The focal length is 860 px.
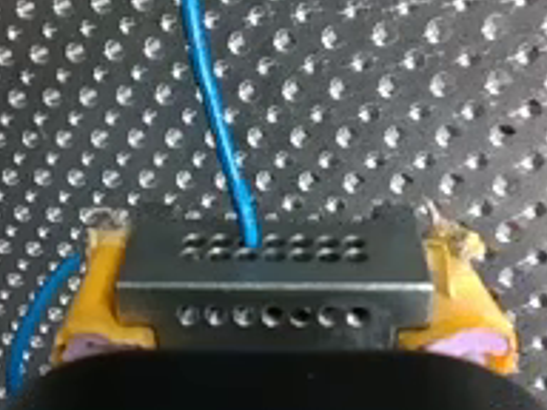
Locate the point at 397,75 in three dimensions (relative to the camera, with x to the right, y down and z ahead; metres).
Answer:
(0.049, -0.051, 0.337)

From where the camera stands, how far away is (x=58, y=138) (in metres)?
0.417

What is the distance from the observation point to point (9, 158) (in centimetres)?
43.3

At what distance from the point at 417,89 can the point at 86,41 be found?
151 millimetres

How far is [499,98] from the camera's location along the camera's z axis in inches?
12.81

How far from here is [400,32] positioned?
33.0cm

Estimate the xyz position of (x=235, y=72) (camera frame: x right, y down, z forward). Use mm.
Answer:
(-16, -56, 364)

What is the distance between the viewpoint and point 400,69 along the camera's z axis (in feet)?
1.100

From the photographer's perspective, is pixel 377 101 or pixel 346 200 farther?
pixel 346 200

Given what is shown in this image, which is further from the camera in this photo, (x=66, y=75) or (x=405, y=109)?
(x=66, y=75)

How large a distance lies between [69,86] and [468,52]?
185mm

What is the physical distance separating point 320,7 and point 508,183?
0.102m

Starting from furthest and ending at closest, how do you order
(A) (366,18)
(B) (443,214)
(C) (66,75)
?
1. (C) (66,75)
2. (B) (443,214)
3. (A) (366,18)

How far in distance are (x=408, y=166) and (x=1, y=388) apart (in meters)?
0.305

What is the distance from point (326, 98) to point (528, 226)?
9.7 cm

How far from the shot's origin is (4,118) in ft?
1.391

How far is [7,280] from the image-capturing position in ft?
1.559

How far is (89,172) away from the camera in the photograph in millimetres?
418

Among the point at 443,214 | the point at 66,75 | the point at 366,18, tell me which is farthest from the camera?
the point at 66,75

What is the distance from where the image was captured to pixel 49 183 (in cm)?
43.2

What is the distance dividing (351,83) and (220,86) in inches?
2.34

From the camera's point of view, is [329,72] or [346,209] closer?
[329,72]

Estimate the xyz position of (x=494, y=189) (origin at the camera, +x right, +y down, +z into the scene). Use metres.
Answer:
(0.088, -0.006, 0.343)
